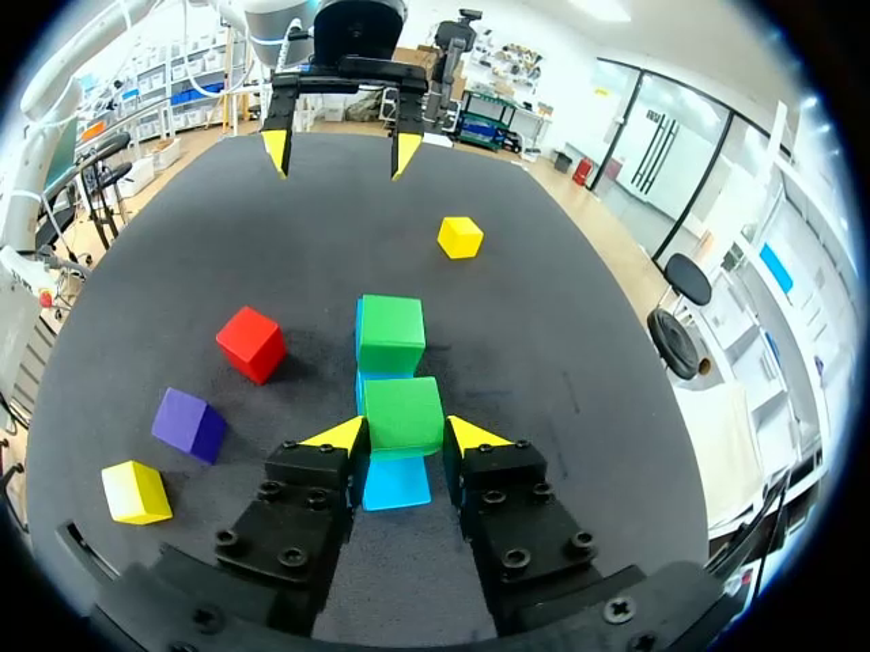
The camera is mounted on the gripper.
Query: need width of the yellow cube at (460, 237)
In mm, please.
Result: around 44 millimeters
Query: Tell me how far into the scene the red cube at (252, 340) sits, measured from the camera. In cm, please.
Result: around 14.4 centimeters
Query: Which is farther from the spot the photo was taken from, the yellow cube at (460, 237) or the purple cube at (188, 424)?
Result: the yellow cube
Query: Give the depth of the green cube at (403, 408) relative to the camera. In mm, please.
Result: around 102 millimeters
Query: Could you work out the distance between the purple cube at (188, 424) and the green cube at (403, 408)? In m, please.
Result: around 0.111 meters
